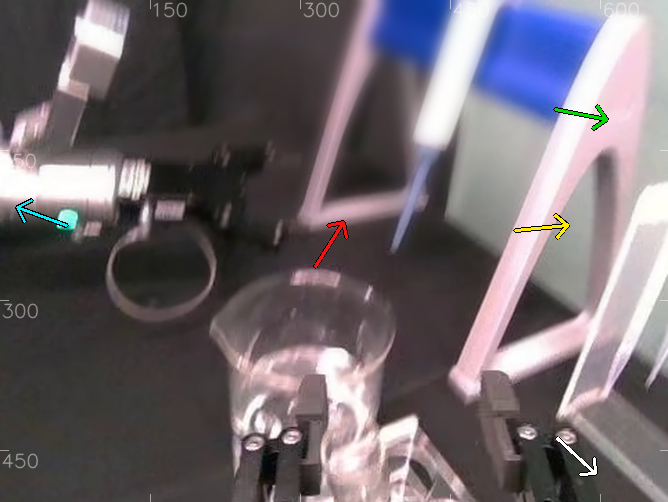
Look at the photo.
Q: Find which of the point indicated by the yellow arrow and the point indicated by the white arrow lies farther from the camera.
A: the point indicated by the yellow arrow
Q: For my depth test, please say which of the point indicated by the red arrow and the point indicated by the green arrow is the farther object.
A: the point indicated by the red arrow
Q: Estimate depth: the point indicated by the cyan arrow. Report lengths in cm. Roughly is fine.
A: approximately 40 cm
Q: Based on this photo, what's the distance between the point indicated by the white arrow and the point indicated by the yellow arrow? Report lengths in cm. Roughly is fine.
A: approximately 56 cm
